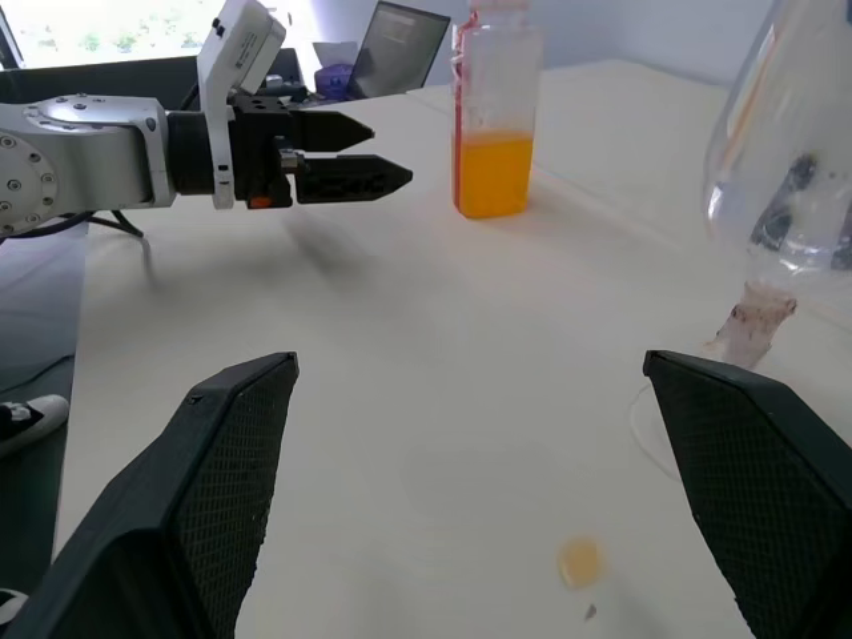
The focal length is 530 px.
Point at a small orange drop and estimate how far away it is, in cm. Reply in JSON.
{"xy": [581, 561], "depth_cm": 18.9}
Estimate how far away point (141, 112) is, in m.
0.294
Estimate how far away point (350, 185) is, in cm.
32.9
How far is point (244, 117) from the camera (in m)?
0.297
